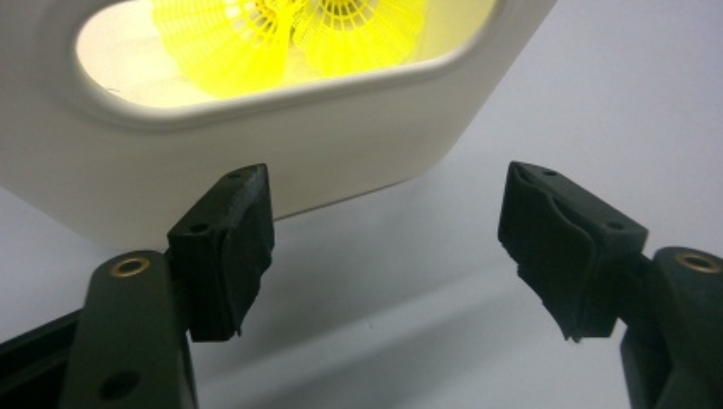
Prompt: Compute the depth of the shuttlecocks near column 282, row 40 in camera coordinates. Roughly is fine.
Response: 198mm

Prompt: Please tell me the depth of the bin wall near column 282, row 161 as seen from the camera. Roughly is fine.
Response: 116mm

Prompt: Can you tell how far point column 294, row 270 is from the camera? Roughly is fine.
Response: 153mm

Prompt: Does the camera see point column 686, row 259 from a shorter distance than point column 674, row 137? Write 1 for yes and 0 for no.
Response: 1

Prompt: If you measured from the camera, would point column 701, row 140 or point column 340, row 282 be closer?
Response: Point column 340, row 282

Prompt: How far is point column 237, row 184 from me, looking through this camera? Roughly is fine.
Response: 92mm

Prompt: Measure the straight-line distance from the shuttlecocks near column 282, row 40 to the bin wall near column 282, row 161. Roughly is fine.
Response: 112mm

